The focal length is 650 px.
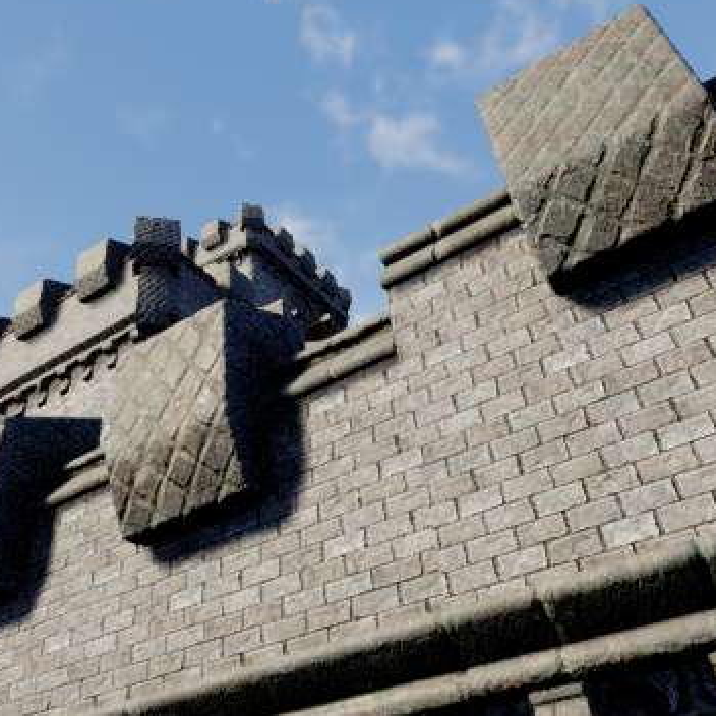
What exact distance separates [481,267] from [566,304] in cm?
82

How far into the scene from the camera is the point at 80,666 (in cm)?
553

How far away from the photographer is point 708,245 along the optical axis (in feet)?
13.7

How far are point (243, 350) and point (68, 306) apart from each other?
1789 cm

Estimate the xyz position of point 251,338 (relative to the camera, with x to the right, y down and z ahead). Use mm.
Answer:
(-969, -176, 5993)

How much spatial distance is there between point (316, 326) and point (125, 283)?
18.7m

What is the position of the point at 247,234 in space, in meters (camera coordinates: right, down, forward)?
(-6.57, -7.36, 39.20)

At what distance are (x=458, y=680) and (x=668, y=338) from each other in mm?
2482

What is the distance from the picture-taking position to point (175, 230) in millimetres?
20498

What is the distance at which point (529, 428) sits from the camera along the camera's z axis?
4282mm

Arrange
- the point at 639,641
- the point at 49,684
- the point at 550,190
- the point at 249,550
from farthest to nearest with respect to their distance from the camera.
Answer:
the point at 49,684 → the point at 249,550 → the point at 550,190 → the point at 639,641

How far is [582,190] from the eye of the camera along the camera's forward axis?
14.3ft

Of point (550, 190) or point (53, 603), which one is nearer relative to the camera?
point (550, 190)

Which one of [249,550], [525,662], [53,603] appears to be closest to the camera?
[525,662]

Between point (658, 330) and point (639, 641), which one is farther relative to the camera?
point (658, 330)

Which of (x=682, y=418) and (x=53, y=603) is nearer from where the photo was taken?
(x=682, y=418)

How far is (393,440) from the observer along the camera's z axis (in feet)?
15.9

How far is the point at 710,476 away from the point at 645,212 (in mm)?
1717

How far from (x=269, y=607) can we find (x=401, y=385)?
1.91 m

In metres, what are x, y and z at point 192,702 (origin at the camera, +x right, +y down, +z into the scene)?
(-1.20, 2.51, 4.76)

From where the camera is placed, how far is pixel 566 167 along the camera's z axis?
4.43 m

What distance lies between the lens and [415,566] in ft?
14.2

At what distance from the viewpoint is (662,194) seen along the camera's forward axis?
4.14 meters
